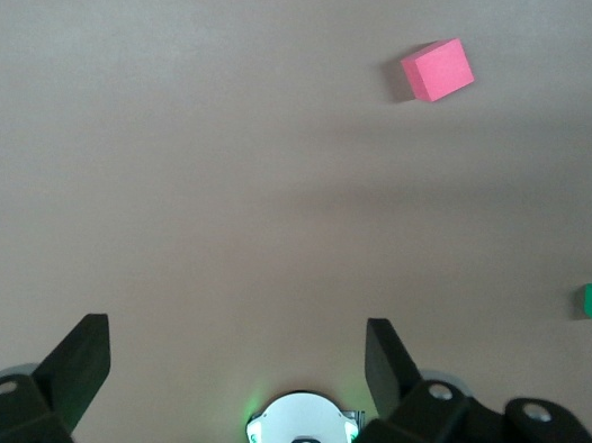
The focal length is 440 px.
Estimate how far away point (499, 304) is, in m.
0.69
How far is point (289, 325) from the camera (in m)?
0.70
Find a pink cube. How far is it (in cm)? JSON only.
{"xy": [438, 71], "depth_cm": 54.5}
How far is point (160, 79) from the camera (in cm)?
61.2
